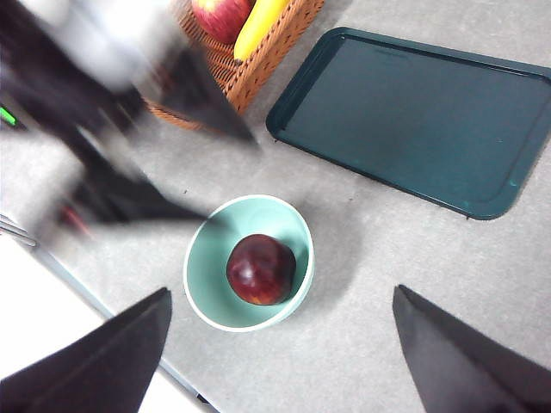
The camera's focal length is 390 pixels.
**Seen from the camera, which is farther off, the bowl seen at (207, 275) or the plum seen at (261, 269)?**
bowl

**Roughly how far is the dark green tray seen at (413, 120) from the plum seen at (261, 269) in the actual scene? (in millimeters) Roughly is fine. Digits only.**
212

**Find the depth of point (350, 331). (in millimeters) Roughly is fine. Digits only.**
329

